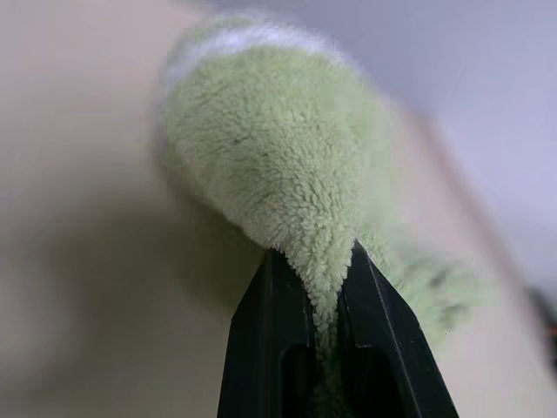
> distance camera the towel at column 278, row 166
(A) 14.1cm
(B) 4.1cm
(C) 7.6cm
(C)
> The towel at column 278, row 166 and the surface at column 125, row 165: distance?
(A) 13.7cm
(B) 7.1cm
(B)
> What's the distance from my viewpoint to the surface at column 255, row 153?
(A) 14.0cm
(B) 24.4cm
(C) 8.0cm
(C)
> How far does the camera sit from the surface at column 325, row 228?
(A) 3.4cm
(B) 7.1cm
(B)
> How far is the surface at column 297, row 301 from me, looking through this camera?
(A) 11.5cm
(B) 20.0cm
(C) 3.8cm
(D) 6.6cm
(D)
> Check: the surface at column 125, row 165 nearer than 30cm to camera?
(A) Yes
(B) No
(A)
